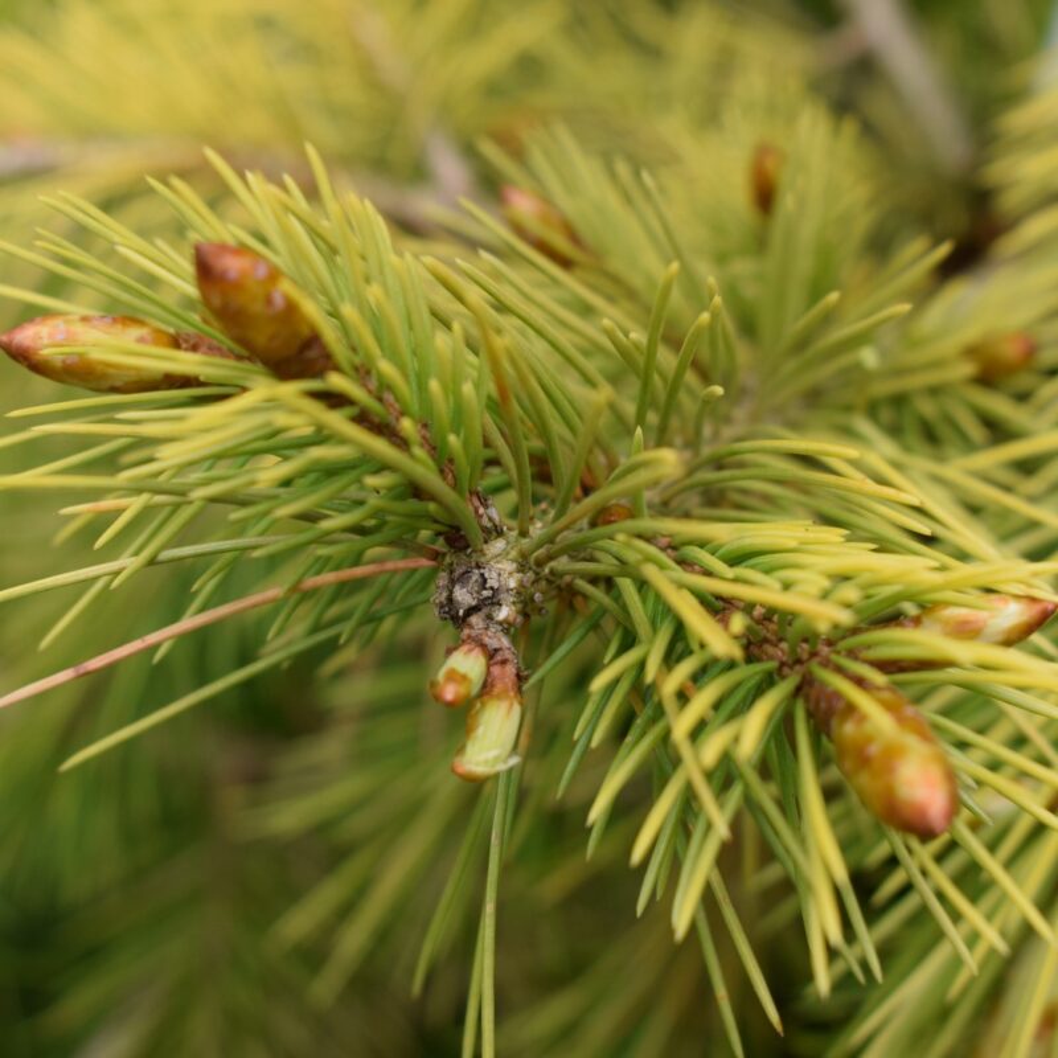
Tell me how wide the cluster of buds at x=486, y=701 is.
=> 0.7 centimetres.
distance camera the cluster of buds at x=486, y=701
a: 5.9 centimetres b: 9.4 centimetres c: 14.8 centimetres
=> c: 14.8 centimetres
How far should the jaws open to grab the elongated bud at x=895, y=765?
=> 0.8 centimetres.
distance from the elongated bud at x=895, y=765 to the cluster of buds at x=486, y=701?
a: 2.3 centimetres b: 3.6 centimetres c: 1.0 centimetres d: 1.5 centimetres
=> b: 3.6 centimetres
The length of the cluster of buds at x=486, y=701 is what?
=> 1.3 centimetres.
